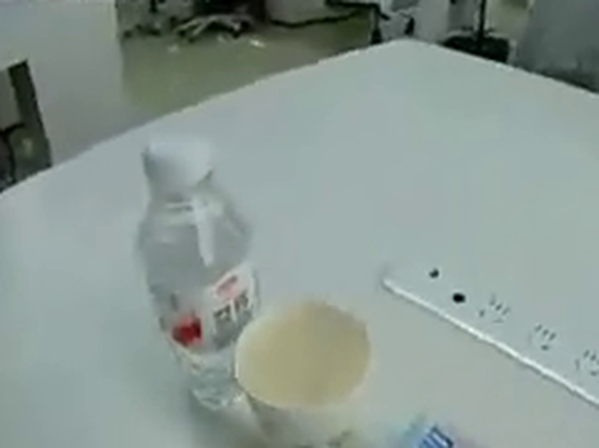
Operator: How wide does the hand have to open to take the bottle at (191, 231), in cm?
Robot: 5.7 cm
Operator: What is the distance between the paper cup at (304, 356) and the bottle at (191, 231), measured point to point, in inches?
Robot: 3.4 in
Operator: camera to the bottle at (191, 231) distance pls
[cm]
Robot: 26.4 cm
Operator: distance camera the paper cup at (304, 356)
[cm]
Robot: 27.4 cm
